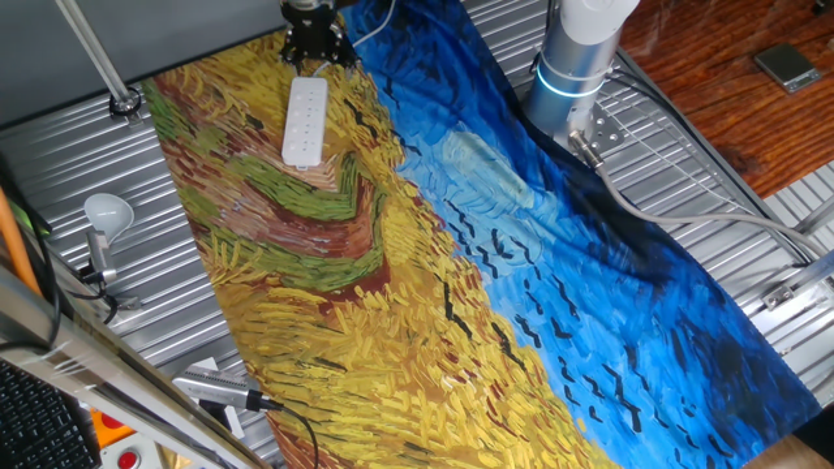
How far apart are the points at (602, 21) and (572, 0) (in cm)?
5.8
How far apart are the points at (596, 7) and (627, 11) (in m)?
0.046
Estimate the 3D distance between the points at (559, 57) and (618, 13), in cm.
13.7
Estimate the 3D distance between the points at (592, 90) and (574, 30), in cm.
15.0
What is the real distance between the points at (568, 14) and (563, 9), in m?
0.012
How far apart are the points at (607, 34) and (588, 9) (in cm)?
6.3
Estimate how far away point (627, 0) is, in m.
0.882
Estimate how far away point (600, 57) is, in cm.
100.3
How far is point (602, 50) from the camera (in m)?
0.987
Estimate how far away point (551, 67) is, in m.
1.053
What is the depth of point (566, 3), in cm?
92.3
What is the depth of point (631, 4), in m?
0.889
